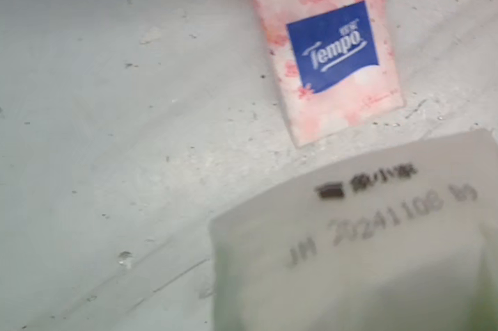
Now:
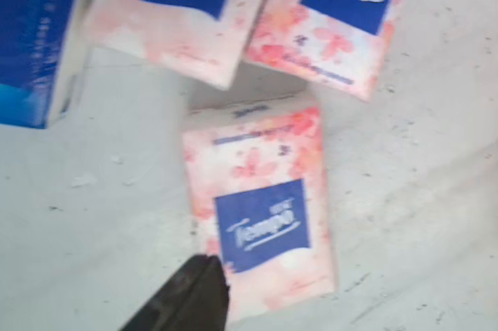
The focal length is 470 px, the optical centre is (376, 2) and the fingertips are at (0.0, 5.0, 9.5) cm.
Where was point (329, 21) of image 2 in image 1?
out of view
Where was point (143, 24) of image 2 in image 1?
out of view
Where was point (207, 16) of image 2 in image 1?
out of view
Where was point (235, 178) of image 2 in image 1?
[303, 3]
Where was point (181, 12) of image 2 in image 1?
out of view
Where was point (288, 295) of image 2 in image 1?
[364, 110]
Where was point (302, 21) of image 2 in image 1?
out of view
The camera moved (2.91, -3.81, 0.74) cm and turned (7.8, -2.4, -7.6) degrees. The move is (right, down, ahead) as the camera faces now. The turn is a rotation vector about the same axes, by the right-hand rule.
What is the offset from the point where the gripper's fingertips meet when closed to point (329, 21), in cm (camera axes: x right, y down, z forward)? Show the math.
Match in image 1: out of view, so can't triangulate
Depth by eye ≈ 16.9 cm
Right of the camera = (x - centre x) · depth / focal length = (329 - 376) · 16.9 / 470 = -1.7 cm
Down from the camera = (y - centre y) · depth / focal length = (21 - 2) · 16.9 / 470 = 0.7 cm
Offset = (right, down, depth) - fingertips = (-1.7, 0.7, 16.9) - (0.0, 5.0, 9.5) = (-1.7, -4.3, 7.4) cm
Between the fingers? no
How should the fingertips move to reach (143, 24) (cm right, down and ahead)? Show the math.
Match in image 1: out of view, so can't triangulate
Depth by eye ≈ 15.5 cm
Right of the camera = (x - centre x) · depth / focal length = (143 - 376) · 15.5 / 470 = -7.7 cm
Down from the camera = (y - centre y) · depth / focal length = (24 - 2) · 15.5 / 470 = 0.7 cm
Offset = (right, down, depth) - fingertips = (-7.7, 0.7, 15.5) - (0.0, 5.0, 9.5) = (-7.7, -4.3, 6.0) cm
Between the fingers? no
